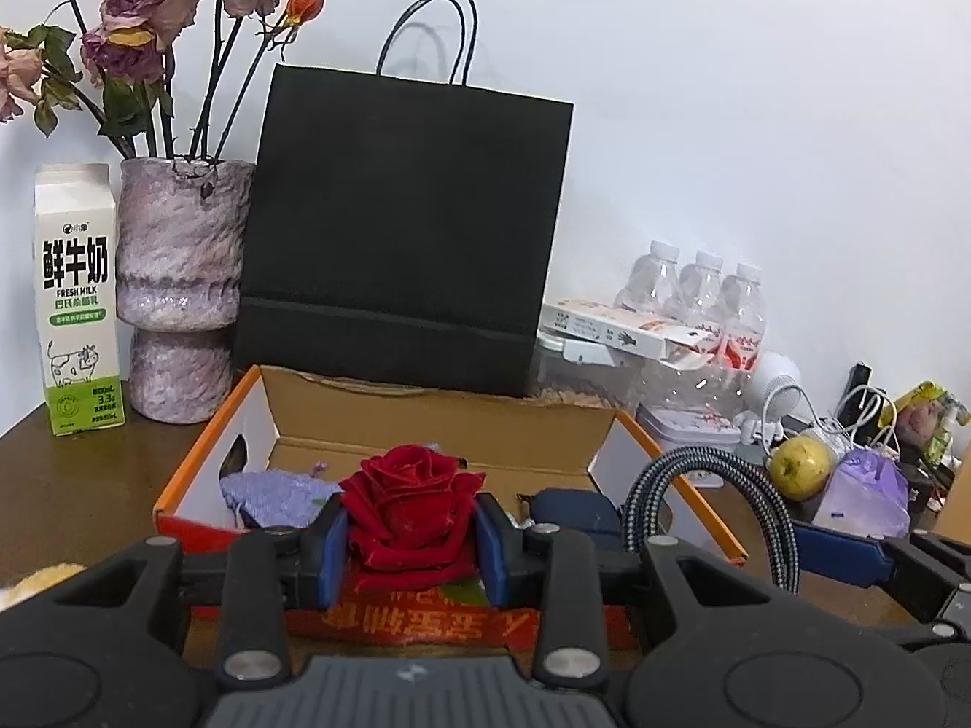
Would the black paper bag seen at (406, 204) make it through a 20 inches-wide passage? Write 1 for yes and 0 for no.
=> 1
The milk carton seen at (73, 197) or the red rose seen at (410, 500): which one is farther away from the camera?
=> the milk carton
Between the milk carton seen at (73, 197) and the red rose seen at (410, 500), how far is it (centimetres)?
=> 40.0 centimetres
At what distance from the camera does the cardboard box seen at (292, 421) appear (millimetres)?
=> 462 millimetres
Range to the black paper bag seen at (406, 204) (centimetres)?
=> 42.2 centimetres
